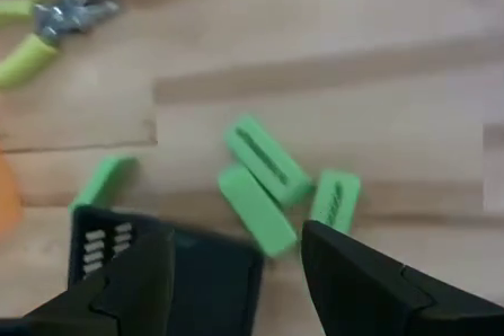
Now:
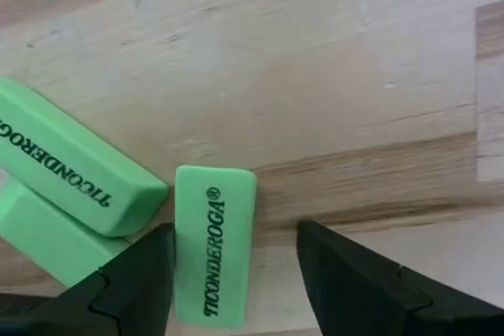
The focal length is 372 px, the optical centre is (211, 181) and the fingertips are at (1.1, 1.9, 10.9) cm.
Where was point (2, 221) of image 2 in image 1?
[225, 186]
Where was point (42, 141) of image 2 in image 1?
[265, 148]
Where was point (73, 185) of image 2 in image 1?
[273, 172]
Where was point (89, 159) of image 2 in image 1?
[285, 161]
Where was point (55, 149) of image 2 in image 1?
[270, 153]
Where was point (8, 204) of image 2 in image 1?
[233, 177]
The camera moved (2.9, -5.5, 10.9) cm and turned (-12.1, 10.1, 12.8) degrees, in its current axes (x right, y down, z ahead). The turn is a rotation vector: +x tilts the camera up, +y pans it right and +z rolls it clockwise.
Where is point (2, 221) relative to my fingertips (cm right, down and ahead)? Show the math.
Match in image 1: (225, 186)
Lens distortion: small
With the camera's turn undone = (225, 186) rotated by (12.1, -10.1, -12.8) degrees = (151, 111)
Parallax in x = 151 − 2 = 149 px
Pixels from centre = 151 − 211 = -60 px
Depth = (focal length × move right − pixels from centre × move ahead) / parallax = (372 × 2.9 − (-60) × 10.9) / 149 = (1078.8 − (-654)) / 149 = 1732.8 / 149 = 11.6 cm
Right of the camera = (x − centre x) × depth / focal length = (2 − 211) × 11.6 / 372 = -6.5 cm
Down from the camera = (y − centre y) × depth / focal length = (221 − 181) × 11.6 / 372 = 1.2 cm
Offset = (right, down, depth) − fingertips = (-6.5, 1.2, 11.6) − (1.1, 1.9, 10.9) = (-7.6, -0.7, 0.7) cm
Between the fingers? no
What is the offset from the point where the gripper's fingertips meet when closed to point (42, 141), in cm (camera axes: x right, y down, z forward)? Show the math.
Match in image 1: (265, 148)
Lens distortion: small
With the camera's turn undone = (265, 148) rotated by (12.1, -10.1, -12.8) degrees = (182, 63)
Parallax in x = 182 − 42 = 140 px
Pixels from centre = 182 − 211 = -29 px
Depth = (focal length × move right − pixels from centre × move ahead) / parallax = (372 × 2.9 − (-29) × 10.9) / 140 = (1078.8 − (-316.1)) / 140 = 1394.9 / 140 = 10.0 cm
Right of the camera = (x − centre x) × depth / focal length = (42 − 211) × 10.0 / 372 = -4.5 cm
Down from the camera = (y − centre y) × depth / focal length = (141 − 181) × 10.0 / 372 = -1.1 cm
Offset = (right, down, depth) − fingertips = (-4.5, -1.1, 10.0) − (1.1, 1.9, 10.9) = (-5.6, -3.0, -0.9) cm
Between the fingers? no
